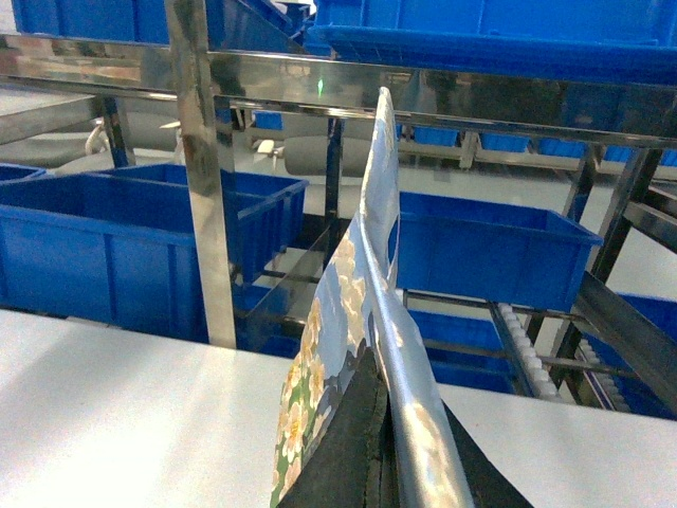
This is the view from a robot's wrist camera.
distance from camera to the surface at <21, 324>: 56.9 centimeters
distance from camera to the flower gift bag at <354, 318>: 12.0 centimeters
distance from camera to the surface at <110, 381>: 49.5 centimeters
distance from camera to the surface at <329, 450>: 6.8 centimeters
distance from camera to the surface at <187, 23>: 36.7 centimeters
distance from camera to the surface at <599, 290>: 91.7 centimeters
